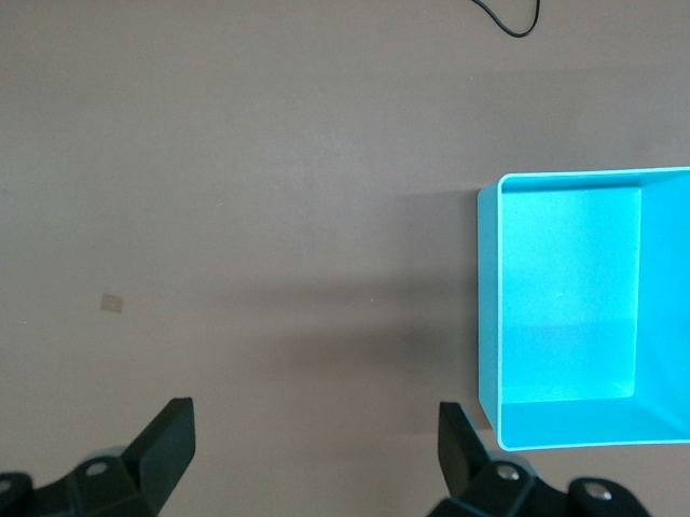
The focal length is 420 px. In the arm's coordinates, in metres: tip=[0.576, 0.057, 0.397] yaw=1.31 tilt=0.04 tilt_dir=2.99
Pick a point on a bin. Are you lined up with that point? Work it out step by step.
Bin: pixel (487, 312)
Going straight down, the gripper lands at: (338, 283)
Offset right in the picture ≈ 0.183 m
Offset up in the picture ≈ -0.033 m
Picture right, in the arm's axes = (cos(yaw), sin(yaw)) = (cos(1.31), sin(1.31)) = (0.258, 0.966)
Picture up, in the arm's axes = (-sin(yaw), cos(yaw)) = (-0.966, 0.258)
Move = offset right × picture right + offset up × picture up = 0.183 × (0.258, 0.966) + (-0.033) × (-0.966, 0.258) = (0.079, 0.168) m
Goal = tip + move = (0.576, 0.057) + (0.079, 0.168) = (0.655, 0.225) m
Distance to move = √(0.079² + 0.168²) = 0.186 m
Lined up (within 0.02 m)? 0.186 ≥ 0.02, so no
